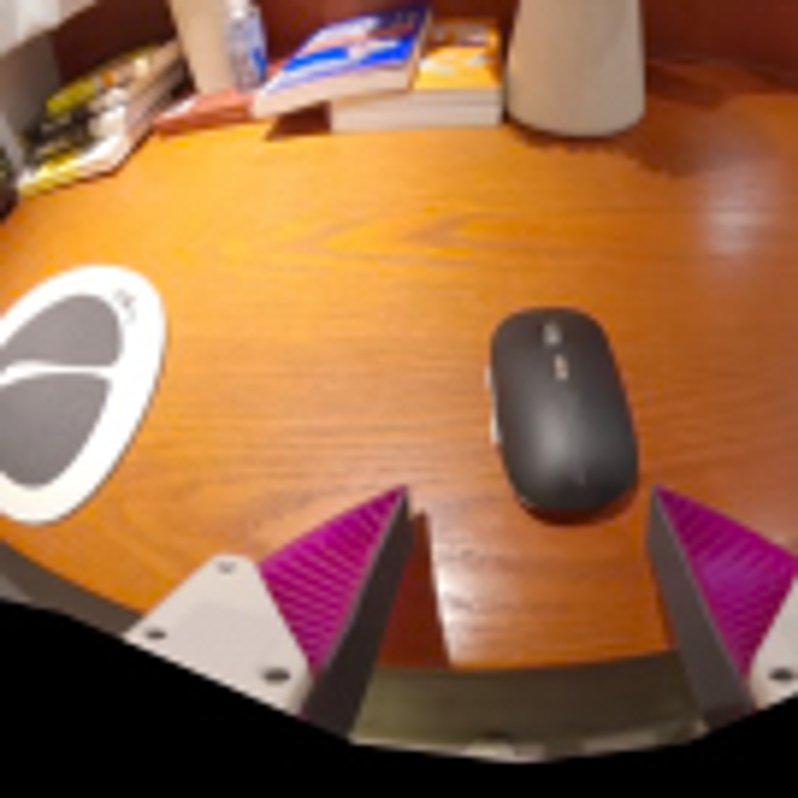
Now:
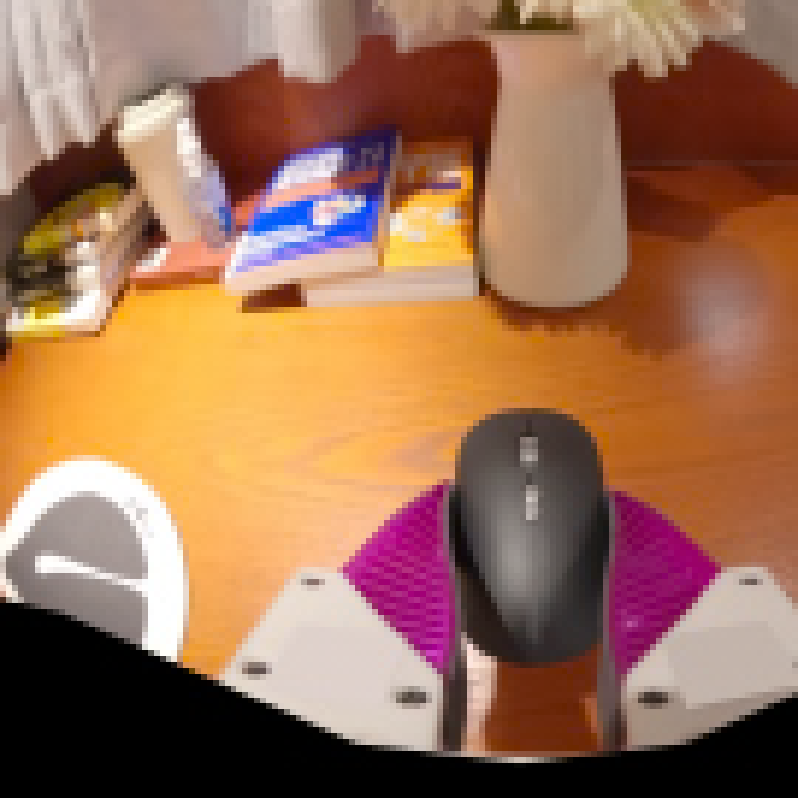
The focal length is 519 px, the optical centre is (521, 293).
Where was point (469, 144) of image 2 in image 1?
[496, 20]
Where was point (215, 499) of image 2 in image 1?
[213, 280]
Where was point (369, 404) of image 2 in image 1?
[387, 198]
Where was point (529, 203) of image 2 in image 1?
[556, 30]
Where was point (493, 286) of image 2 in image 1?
[516, 116]
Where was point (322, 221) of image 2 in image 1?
[356, 55]
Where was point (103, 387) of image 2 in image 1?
[112, 209]
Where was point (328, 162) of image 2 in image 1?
[363, 24]
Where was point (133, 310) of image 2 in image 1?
[152, 153]
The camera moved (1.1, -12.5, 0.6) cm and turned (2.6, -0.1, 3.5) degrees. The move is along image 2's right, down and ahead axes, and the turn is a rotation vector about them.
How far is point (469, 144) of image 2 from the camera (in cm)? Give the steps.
Same point in image 1: (496, 20)
Lens distortion: too large to triangulate
Estimated depth ≈ 54.5 cm
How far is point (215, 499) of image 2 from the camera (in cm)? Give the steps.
Same point in image 1: (213, 280)
Lens distortion: too large to triangulate
Estimated depth ≈ 29.0 cm
